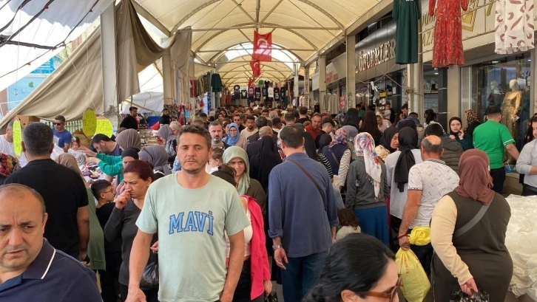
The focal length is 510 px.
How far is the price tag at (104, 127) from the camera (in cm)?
802.3
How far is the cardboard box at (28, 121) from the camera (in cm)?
846.9
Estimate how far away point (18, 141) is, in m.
5.285
